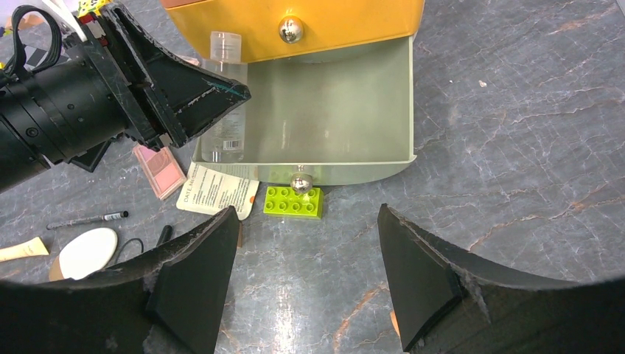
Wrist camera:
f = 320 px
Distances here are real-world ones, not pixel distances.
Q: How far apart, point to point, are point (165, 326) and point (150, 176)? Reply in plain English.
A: That's roughly 41.7 centimetres.
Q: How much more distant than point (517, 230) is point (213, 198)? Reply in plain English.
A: It's 10.4 centimetres deeper.
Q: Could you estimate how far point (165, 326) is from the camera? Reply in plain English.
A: Roughly 7.5 centimetres.
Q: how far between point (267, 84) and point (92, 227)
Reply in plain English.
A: Around 32.4 centimetres.
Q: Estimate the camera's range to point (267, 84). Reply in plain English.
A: Point (267, 84) sits about 39.2 centimetres away.
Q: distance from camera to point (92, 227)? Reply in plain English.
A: 45.2 centimetres from the camera.
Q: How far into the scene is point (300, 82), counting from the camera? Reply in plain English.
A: Somewhere near 40.2 centimetres.
